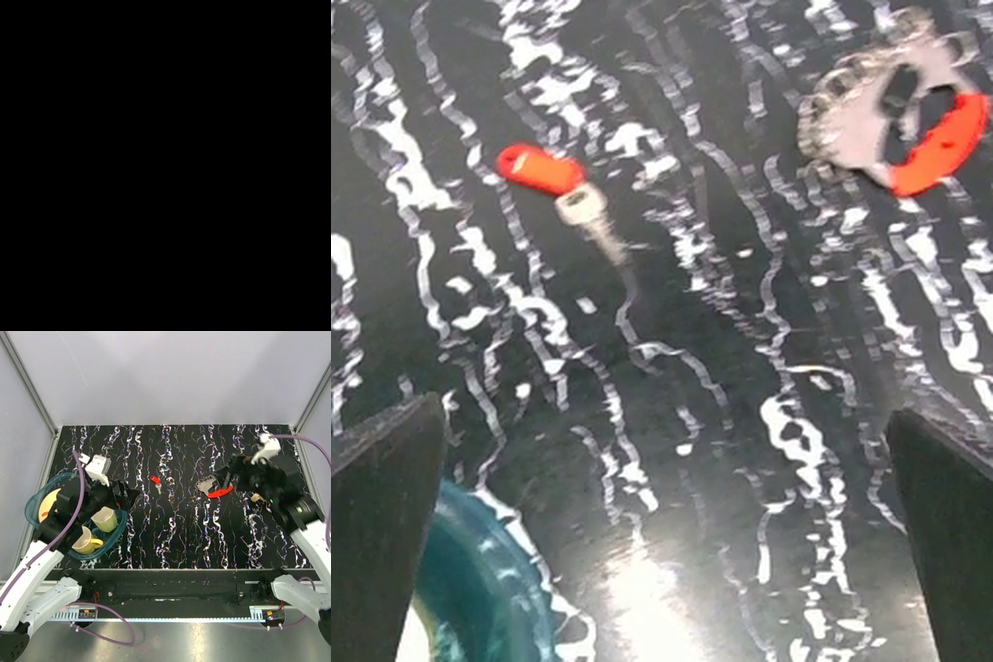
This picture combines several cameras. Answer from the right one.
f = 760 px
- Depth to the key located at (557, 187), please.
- Approx. 441 mm.
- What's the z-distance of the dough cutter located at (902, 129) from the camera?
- Approx. 515 mm.
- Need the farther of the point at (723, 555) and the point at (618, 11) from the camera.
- The point at (618, 11).
